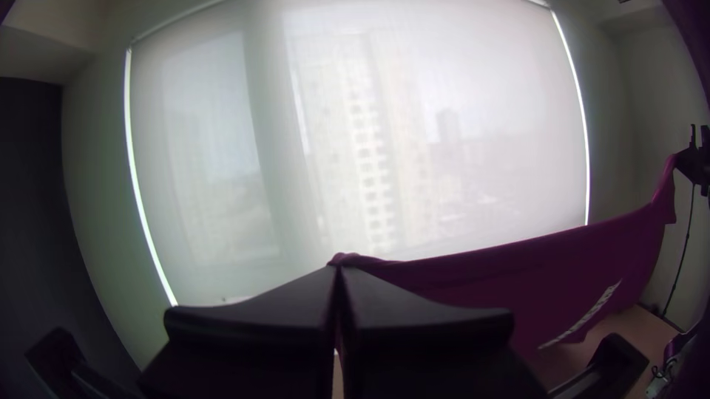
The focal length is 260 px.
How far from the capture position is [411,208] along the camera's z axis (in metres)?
0.743

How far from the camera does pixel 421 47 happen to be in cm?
65.8

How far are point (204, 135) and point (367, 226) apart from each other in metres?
0.573

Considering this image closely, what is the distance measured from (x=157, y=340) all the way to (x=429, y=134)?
1.377 meters

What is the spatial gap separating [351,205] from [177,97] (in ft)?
2.209

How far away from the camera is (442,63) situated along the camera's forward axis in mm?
667

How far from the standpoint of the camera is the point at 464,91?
0.684 metres

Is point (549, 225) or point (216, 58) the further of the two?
point (549, 225)

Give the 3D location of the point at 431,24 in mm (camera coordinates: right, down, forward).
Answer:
(309, -593, 642)

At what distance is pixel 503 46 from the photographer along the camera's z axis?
654 millimetres

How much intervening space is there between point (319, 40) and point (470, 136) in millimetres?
550

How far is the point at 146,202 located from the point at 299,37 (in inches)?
29.51

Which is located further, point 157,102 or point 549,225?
point 549,225

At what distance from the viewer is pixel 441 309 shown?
4.9cm

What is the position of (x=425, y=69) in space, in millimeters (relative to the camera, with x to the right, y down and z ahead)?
(271, -415, 670)

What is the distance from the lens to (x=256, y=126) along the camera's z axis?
69.0 cm

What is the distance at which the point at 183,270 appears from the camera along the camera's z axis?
757 millimetres

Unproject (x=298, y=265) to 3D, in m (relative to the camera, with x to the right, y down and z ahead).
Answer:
(-0.119, 0.187, 0.760)

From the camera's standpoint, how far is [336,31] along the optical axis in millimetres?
644

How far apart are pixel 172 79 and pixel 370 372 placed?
0.952 meters
